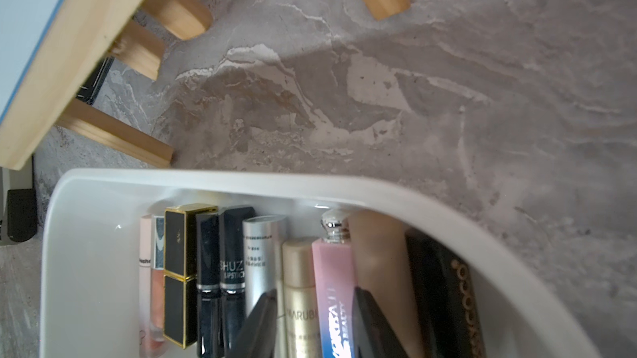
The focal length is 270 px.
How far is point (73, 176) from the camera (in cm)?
14.2
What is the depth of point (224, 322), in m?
0.139
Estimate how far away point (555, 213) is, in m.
0.092
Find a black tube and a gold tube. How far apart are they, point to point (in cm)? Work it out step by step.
Black tube: pixel (451, 292), depth ≈ 8.9 cm
Gold tube: pixel (300, 284), depth ≈ 11.7 cm
Offset in the image plane ≈ 5.3 cm
Depth offset = 11.7 - 8.9 = 2.8 cm
Total distance = √(offset in the image plane² + depth offset²) = √(5.3² + 2.8²) = 6.0 cm
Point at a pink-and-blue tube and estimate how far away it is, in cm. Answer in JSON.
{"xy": [331, 275], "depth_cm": 10.8}
